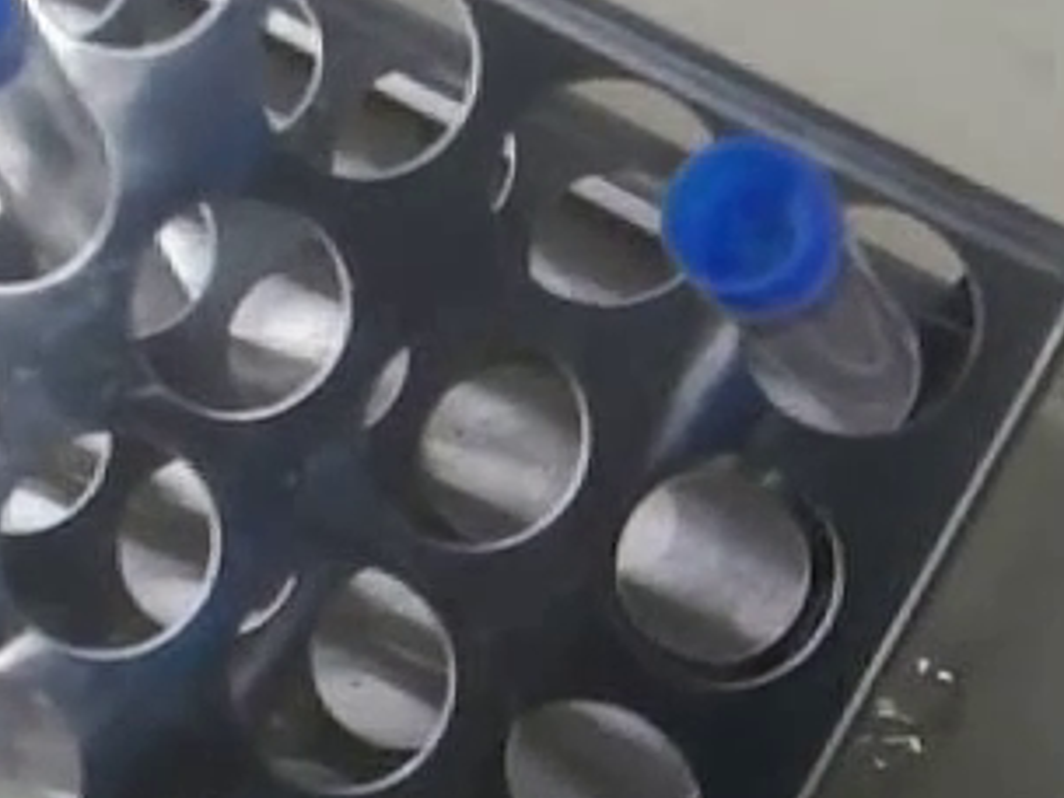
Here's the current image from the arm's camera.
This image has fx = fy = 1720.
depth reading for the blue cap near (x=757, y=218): 125 mm.
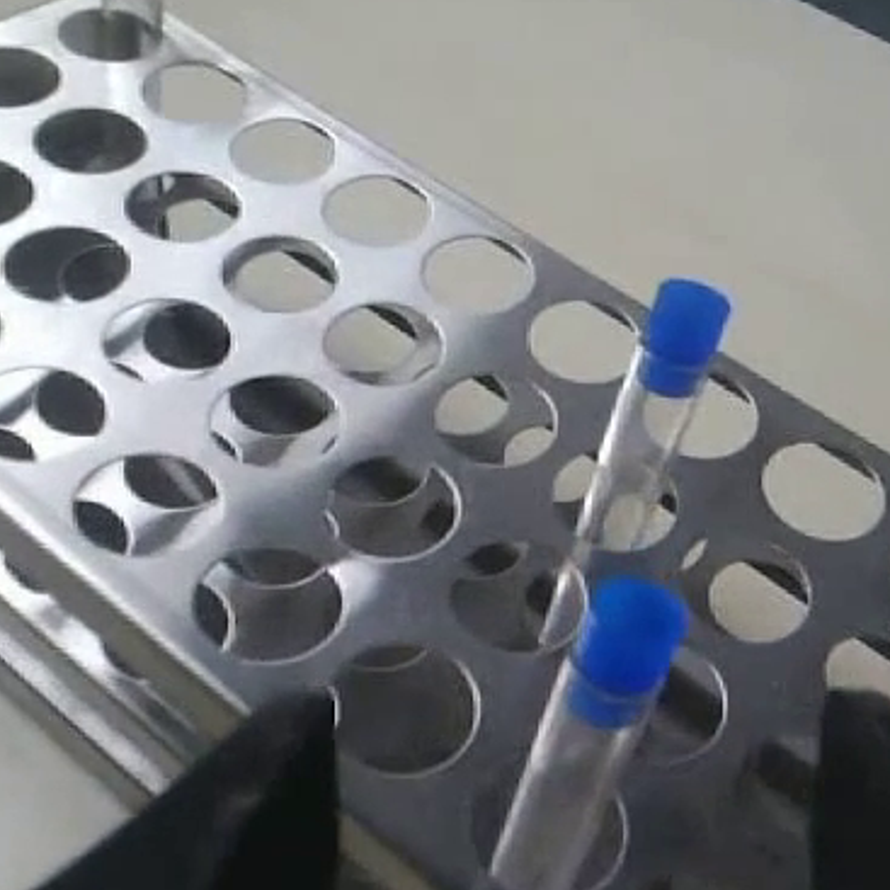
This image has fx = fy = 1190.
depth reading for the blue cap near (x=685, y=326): 180 mm.
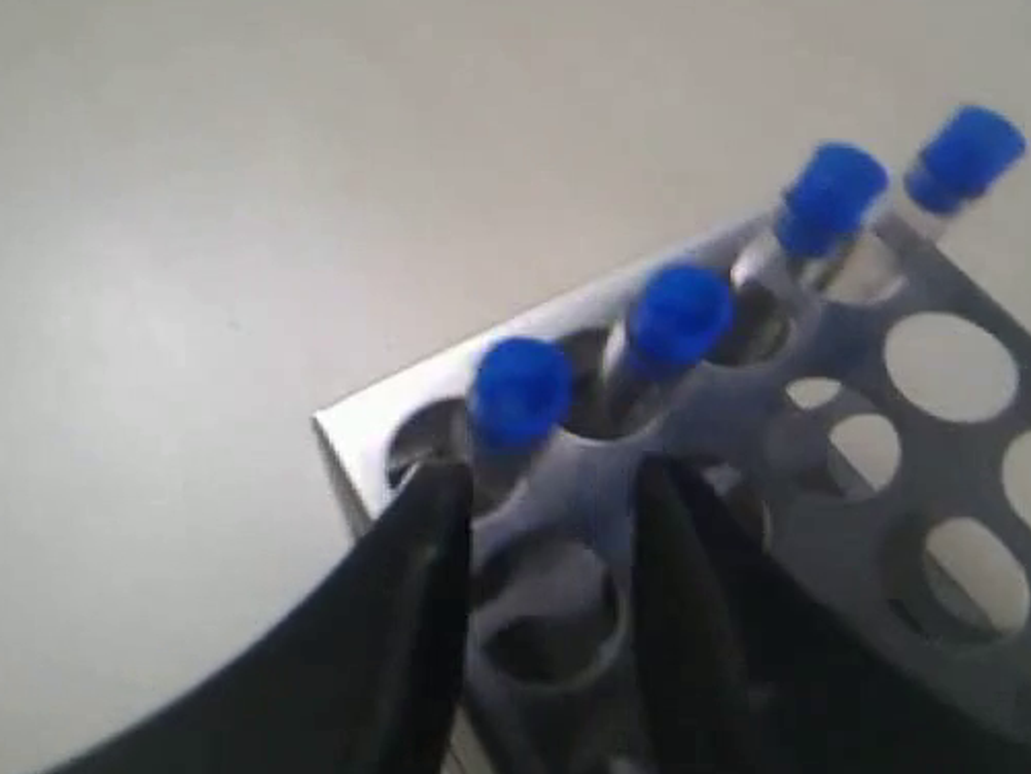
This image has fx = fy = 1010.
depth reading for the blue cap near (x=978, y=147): 156 mm.
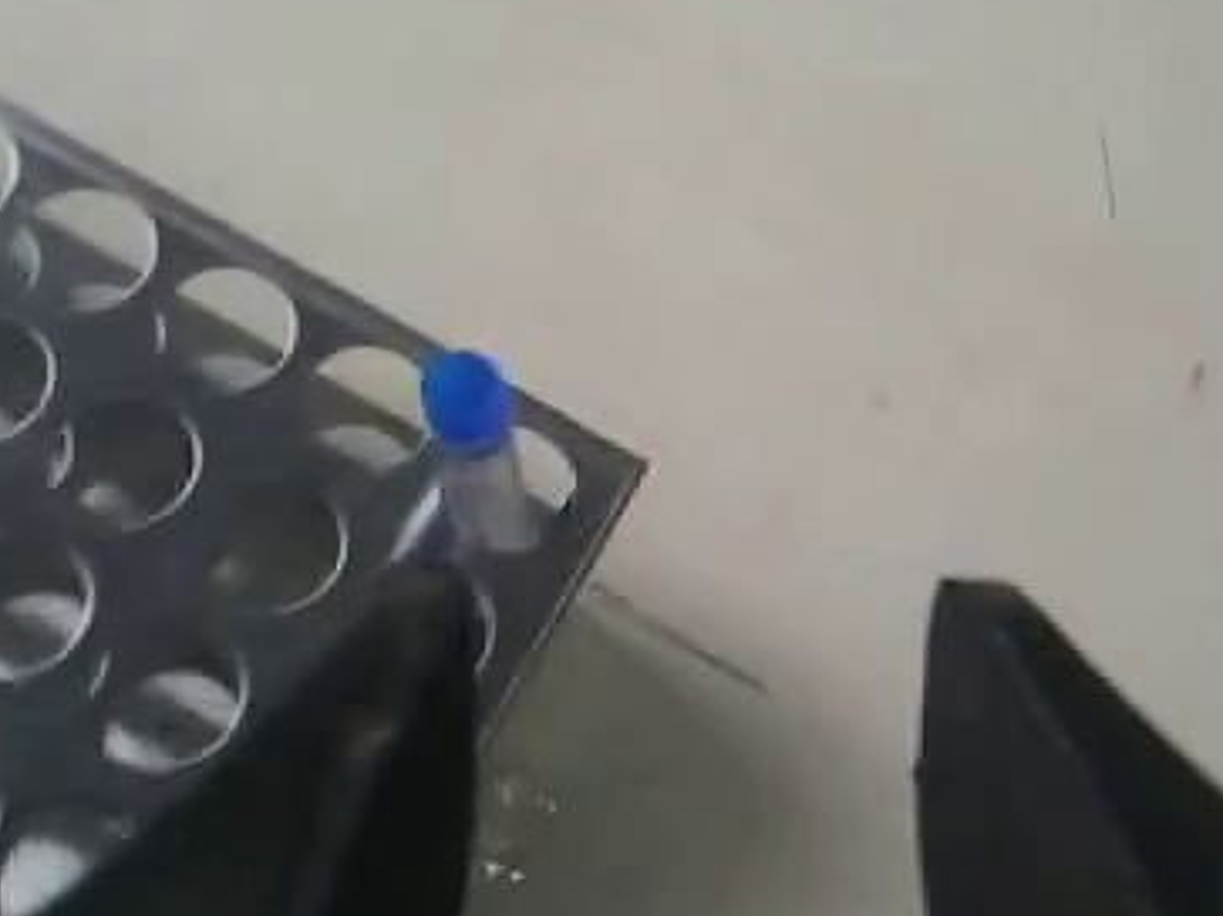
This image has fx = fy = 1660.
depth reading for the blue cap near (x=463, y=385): 233 mm.
